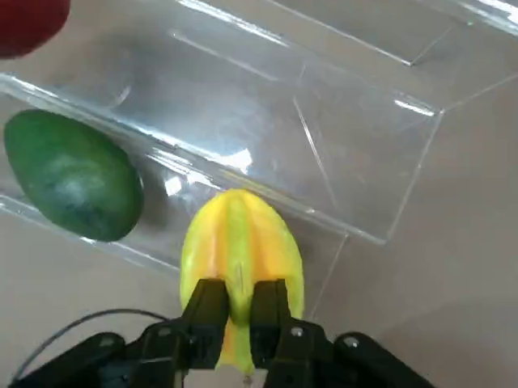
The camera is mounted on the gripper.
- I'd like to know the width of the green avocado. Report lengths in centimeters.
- Approximately 5.7 centimeters.
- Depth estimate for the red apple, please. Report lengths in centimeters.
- Approximately 12.4 centimeters.
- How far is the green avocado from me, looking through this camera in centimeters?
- Approximately 16.6 centimeters.
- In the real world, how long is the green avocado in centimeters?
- Approximately 8.5 centimeters.
